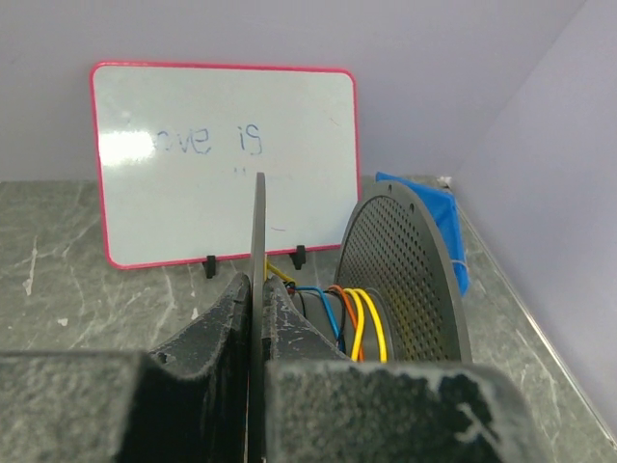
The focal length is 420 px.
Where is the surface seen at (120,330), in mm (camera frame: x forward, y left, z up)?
(555, 260, -137)

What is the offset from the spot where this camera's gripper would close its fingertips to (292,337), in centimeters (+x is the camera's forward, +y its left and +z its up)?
(-5.9, -1.4, -0.4)

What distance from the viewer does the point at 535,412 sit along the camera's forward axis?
0.675 meters

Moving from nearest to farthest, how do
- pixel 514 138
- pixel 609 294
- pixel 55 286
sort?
pixel 55 286, pixel 609 294, pixel 514 138

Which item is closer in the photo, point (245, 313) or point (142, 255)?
point (245, 313)

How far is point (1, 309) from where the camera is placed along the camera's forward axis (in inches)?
20.60

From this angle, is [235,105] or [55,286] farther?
[235,105]

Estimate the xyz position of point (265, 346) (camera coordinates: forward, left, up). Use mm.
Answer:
(85, 9, -24)

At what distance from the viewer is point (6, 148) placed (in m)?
0.610

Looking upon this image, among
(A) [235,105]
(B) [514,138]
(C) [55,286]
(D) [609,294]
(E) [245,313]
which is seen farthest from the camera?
(B) [514,138]

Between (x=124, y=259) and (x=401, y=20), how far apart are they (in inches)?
22.23

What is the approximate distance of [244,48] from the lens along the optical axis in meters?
0.621

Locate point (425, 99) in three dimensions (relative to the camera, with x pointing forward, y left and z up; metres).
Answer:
(0.809, -0.221, 0.250)

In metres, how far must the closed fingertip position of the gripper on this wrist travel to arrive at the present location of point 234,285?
0.023

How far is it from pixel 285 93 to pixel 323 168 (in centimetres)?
13.6

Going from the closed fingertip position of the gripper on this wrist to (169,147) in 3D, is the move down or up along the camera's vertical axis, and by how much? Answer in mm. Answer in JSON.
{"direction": "up", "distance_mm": 145}

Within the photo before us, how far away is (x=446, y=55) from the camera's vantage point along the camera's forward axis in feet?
2.440

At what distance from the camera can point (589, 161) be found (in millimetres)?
741

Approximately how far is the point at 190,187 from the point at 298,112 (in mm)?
215

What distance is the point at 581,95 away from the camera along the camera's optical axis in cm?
74.6

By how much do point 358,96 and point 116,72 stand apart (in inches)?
16.13

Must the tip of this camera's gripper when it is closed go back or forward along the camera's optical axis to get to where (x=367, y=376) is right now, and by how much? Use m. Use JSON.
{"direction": "back", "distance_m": 0.114}

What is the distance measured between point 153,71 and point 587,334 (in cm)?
84.2

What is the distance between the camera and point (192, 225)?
2.068 feet

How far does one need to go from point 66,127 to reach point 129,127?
4.76 inches

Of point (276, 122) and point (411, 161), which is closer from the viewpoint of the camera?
point (276, 122)

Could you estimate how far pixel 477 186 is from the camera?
966 mm
